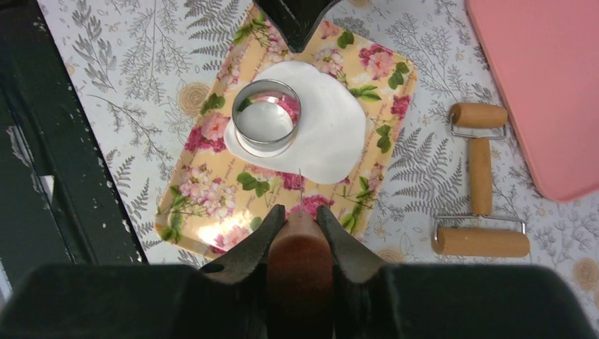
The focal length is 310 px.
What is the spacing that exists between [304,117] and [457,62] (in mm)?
218

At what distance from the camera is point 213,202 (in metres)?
0.331

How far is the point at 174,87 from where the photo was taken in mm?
342

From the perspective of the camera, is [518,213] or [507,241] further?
[518,213]

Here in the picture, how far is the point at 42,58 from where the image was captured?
326 millimetres

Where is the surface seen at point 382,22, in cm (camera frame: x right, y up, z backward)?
(10.1, 18.9, -38.2)

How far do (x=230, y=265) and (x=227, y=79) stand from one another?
0.989 ft

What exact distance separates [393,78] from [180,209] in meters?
0.292

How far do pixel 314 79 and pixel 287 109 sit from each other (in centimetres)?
4.6

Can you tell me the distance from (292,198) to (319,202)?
1.20 inches

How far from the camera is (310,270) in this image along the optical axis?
0.083 meters

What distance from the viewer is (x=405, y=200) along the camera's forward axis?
36.3 centimetres

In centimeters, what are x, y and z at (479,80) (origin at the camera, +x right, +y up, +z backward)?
(23.0, 11.9, -39.2)

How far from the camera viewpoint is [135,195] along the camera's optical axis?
325 mm

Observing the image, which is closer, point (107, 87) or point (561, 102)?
point (107, 87)

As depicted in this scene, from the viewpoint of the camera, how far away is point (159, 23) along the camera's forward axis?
34.7 cm

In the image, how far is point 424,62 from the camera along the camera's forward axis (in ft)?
1.261

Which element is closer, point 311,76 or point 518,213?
point 311,76

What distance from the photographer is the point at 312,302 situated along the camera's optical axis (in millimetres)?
84

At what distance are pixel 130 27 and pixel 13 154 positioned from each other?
0.180 meters

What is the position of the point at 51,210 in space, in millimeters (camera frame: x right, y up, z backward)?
(-259, -38, -311)

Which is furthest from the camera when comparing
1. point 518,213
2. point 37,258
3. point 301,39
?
point 518,213

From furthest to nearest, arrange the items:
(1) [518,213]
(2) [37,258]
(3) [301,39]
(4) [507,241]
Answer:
(1) [518,213], (4) [507,241], (2) [37,258], (3) [301,39]
